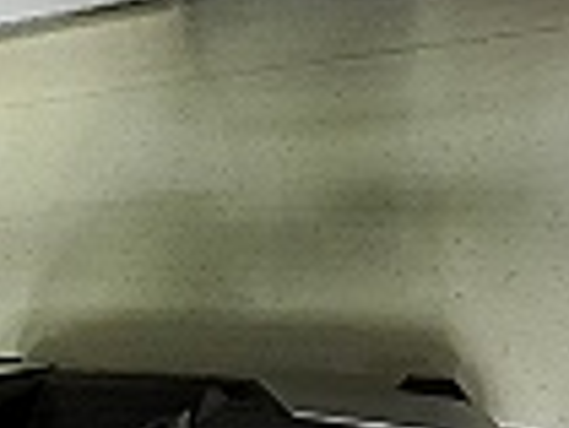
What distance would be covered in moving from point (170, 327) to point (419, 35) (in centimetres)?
57.0

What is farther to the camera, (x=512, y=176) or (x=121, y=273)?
(x=121, y=273)

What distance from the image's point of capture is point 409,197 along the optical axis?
27.07 inches

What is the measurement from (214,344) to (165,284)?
0.120 metres

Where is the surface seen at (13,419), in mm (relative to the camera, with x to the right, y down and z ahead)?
(-258, 197, 453)

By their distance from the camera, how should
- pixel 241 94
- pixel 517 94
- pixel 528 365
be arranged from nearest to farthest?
pixel 528 365 → pixel 517 94 → pixel 241 94

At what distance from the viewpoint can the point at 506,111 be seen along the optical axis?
688 mm

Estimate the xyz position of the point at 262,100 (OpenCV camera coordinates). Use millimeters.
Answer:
(-34, -178, 774)

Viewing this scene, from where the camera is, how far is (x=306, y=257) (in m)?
0.697

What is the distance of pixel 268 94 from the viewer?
773 millimetres

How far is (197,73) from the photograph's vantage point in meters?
0.812

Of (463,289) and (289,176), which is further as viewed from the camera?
(289,176)

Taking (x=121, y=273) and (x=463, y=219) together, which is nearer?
(x=463, y=219)

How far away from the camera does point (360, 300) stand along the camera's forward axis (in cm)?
66.3

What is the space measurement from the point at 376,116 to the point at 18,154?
2.048ft

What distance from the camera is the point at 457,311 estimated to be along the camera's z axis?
63.2 cm

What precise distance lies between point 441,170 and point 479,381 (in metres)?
0.280

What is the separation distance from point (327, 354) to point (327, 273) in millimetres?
110

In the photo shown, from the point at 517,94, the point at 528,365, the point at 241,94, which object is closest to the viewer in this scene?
the point at 528,365

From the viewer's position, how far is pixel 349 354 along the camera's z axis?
25.40 inches

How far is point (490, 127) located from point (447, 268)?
8.14 inches

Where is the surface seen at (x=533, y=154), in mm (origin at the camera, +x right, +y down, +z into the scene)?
(332, -79, 667)

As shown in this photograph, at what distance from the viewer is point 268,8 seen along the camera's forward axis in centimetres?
80.8
